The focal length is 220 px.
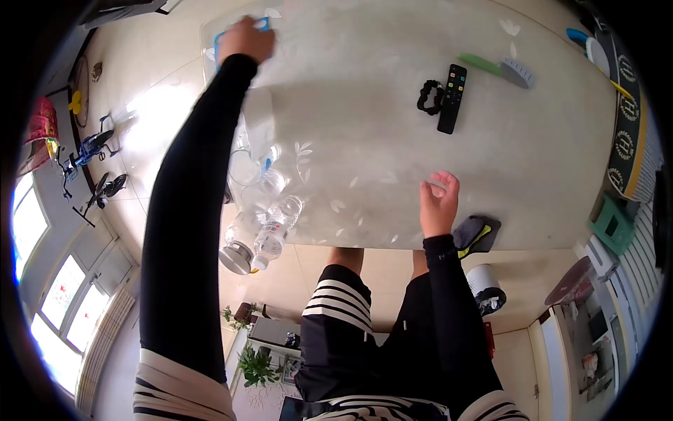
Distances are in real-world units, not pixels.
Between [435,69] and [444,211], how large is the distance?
0.932ft

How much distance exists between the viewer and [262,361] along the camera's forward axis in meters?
1.329

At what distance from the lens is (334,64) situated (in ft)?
1.166

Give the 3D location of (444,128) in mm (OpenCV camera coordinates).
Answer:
(215, -189, 385)

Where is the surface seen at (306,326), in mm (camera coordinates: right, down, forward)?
(-94, 287, 522)

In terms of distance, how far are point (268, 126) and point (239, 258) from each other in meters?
0.303

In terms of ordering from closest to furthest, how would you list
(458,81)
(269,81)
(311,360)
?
(458,81) → (269,81) → (311,360)

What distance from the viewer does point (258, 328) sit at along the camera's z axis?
1.602m

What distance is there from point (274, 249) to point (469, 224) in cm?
48.8

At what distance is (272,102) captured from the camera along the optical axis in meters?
0.414

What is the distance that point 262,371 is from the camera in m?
1.307

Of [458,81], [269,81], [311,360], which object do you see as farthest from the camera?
[311,360]

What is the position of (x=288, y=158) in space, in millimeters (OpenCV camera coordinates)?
(-128, -145, 496)

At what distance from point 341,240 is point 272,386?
1.683 metres

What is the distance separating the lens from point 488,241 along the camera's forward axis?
51.9 cm

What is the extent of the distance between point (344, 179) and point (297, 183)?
120 mm

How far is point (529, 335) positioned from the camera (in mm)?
1418

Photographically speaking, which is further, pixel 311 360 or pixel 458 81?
pixel 311 360

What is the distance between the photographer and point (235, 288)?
1888 millimetres

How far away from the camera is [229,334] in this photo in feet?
5.519

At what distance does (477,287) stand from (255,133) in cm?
126.3

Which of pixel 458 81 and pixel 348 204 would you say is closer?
pixel 458 81

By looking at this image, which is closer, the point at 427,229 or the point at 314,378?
the point at 427,229
